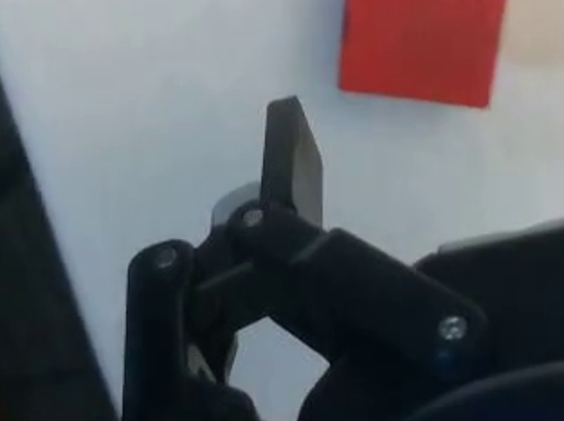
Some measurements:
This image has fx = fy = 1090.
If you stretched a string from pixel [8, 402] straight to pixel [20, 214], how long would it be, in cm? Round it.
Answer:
Around 29 centimeters
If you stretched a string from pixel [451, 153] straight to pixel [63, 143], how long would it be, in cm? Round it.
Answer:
Around 15 centimeters
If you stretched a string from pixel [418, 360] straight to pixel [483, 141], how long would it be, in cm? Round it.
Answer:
Around 27 centimeters
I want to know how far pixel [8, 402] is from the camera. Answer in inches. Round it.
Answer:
Around 60 inches
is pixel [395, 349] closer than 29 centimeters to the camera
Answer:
Yep
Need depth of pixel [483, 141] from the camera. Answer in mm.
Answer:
Around 400 millimeters
